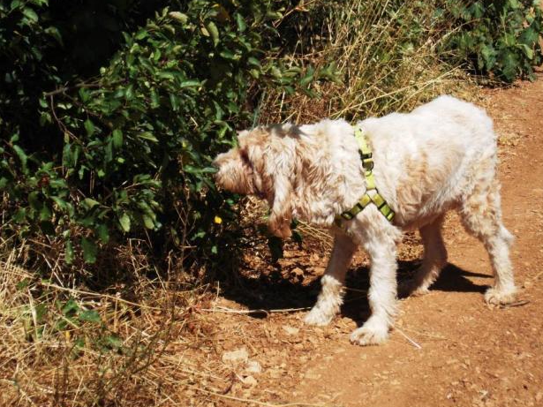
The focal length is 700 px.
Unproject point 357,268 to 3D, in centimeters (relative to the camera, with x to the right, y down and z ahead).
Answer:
(78, 60, 637)

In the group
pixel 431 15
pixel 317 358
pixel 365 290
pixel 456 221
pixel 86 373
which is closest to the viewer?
pixel 86 373

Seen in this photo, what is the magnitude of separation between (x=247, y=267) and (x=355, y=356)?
1.52m

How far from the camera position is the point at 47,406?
3.84 m

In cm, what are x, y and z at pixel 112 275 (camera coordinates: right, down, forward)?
(-117, 54, 519)

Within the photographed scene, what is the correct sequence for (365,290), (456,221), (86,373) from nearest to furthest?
1. (86,373)
2. (365,290)
3. (456,221)

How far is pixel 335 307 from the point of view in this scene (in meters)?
5.33

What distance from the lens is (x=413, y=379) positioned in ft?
14.9

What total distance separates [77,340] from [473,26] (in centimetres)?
798

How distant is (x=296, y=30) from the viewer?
7.55 metres

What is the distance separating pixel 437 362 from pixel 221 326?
5.23 ft

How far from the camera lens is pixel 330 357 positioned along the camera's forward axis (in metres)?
4.91

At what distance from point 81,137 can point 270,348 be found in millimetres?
1977

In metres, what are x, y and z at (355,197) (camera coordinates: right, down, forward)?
(0.57, -0.04, 4.76)

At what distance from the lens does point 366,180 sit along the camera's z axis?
15.6 ft

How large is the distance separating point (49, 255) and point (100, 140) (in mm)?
952

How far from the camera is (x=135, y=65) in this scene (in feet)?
14.1

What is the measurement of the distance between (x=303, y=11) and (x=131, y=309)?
3931 mm

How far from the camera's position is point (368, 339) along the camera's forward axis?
16.3 feet

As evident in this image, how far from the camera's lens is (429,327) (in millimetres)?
5216

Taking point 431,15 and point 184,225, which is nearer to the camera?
point 184,225

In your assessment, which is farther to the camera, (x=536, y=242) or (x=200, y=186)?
(x=536, y=242)

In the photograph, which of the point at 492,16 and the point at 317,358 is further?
the point at 492,16
